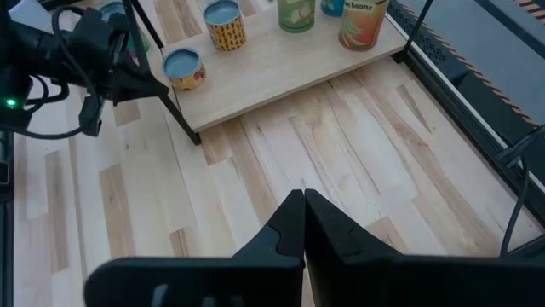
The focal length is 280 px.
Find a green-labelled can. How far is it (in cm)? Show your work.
Pixel: (300, 17)
Edge pixels: (278, 16), (313, 16)
Size in the image = 313 − 278 = 35 px
True size ≈ 6.1 cm
Depth = focal length × true size ÷ size in the image = 280 × 6.1 ÷ 35 = 48.8 cm
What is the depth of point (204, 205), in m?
0.43
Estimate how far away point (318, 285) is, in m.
0.08
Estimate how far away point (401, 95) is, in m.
0.48
